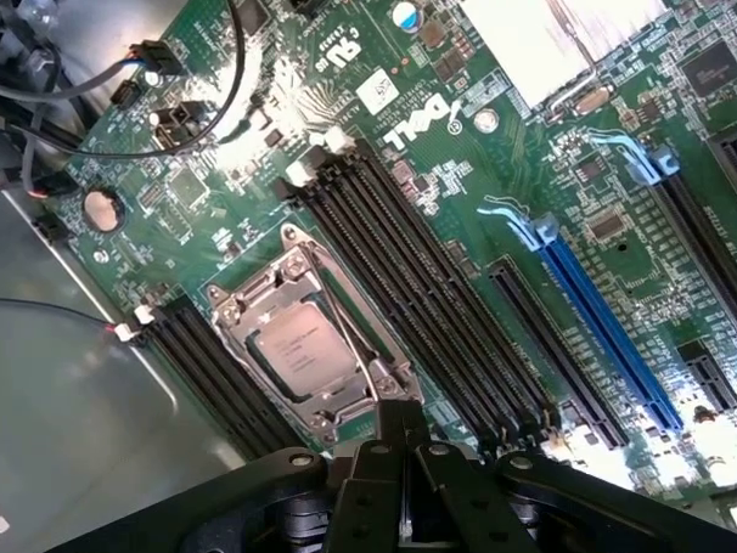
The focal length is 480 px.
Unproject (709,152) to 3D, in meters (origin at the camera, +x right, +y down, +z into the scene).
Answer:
(0.110, -0.040, 0.155)

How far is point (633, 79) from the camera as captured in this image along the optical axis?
15.5cm

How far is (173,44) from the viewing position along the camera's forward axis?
19.8cm

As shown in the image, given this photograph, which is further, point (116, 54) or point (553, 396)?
point (116, 54)

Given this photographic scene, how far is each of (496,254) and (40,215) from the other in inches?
9.04

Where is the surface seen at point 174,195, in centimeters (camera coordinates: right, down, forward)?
(-9.2, -3.8, 22.5)

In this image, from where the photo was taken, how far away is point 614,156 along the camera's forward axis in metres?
0.164

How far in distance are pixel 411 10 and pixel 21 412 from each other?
22.9 centimetres

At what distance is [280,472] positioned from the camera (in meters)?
0.098

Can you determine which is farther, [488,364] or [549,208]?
[488,364]

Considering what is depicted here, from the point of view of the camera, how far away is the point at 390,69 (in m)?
0.176

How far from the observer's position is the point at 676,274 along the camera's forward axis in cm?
17.1

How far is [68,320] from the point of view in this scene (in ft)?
0.793

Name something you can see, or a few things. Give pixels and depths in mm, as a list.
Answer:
- motherboard (459,170): 181 mm

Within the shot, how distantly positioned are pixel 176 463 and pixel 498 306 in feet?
0.605

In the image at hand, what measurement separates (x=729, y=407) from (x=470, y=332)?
9.8 centimetres

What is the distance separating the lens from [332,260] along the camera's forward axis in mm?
210
